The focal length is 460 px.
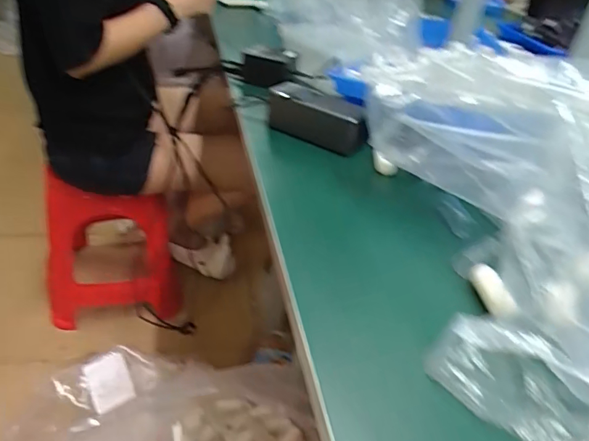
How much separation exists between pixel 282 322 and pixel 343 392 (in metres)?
0.64

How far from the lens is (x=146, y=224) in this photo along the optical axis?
1.16 meters

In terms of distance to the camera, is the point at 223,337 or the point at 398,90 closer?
the point at 398,90

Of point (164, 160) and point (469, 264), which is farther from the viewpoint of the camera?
point (164, 160)

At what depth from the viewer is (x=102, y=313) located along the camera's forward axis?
1207 mm

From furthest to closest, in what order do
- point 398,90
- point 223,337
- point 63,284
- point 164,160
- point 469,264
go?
1. point 223,337
2. point 63,284
3. point 164,160
4. point 398,90
5. point 469,264

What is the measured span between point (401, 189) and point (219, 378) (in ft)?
1.14

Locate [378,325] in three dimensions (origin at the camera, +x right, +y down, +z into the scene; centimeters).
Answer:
(11.5, 14.5, 63.2)

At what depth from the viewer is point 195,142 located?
1.06m

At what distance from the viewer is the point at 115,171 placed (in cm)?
102.4

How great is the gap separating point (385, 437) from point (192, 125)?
0.70 meters

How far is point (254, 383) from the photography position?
0.62 meters

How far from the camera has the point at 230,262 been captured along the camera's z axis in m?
1.30

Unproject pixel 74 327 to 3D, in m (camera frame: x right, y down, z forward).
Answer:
(-0.576, 0.279, 1.196)

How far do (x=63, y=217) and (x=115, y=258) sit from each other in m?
0.41

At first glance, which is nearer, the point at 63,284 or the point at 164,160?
the point at 164,160

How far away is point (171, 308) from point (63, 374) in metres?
0.38

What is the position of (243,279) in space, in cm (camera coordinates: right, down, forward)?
(-14.5, 16.9, 131.1)

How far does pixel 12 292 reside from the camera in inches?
48.93

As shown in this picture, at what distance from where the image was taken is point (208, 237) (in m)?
1.27

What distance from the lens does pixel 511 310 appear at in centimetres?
33.2

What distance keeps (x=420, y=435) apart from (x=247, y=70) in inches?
23.37

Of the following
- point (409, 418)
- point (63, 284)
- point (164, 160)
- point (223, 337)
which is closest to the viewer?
point (409, 418)
